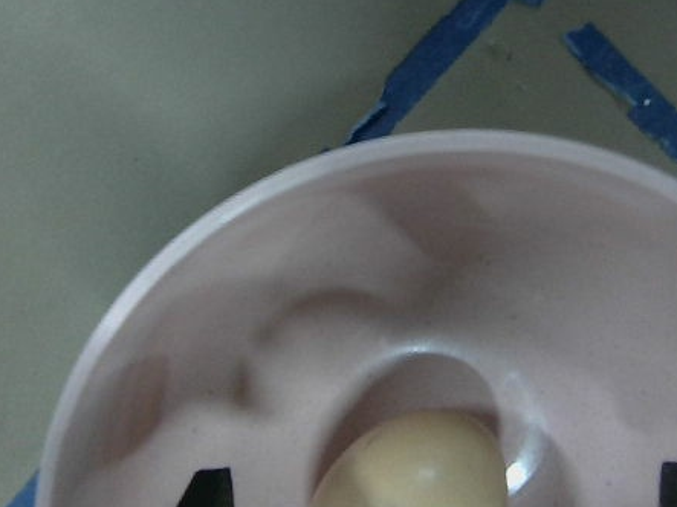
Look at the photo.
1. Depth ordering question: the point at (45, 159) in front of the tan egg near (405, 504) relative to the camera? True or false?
false
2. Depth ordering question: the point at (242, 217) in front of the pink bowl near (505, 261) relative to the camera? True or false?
true
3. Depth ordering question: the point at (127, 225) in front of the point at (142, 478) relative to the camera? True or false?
false
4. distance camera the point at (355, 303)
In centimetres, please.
17.5 cm
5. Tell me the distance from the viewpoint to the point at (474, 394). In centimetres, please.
18.2 cm
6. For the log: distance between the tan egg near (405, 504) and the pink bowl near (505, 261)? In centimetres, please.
6.0 cm
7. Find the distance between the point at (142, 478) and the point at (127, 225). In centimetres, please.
6.6 cm
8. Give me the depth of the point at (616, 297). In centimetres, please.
16.1 cm
